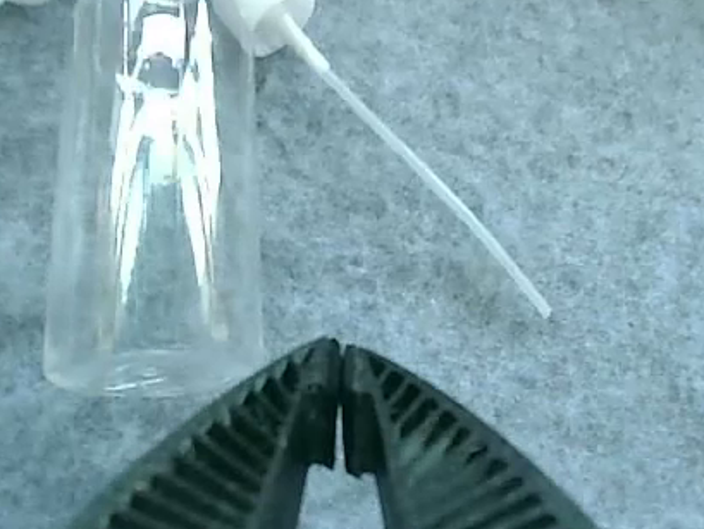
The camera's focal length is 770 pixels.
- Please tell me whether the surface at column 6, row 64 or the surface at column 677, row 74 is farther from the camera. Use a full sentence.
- Depth comparison of the surface at column 6, row 64 and the surface at column 677, row 74: the farther is the surface at column 677, row 74.
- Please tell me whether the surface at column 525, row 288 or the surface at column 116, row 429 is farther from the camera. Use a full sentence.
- Depth comparison of the surface at column 525, row 288 and the surface at column 116, row 429: the farther is the surface at column 525, row 288.
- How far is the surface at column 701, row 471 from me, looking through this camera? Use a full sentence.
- The depth of the surface at column 701, row 471 is 211mm.
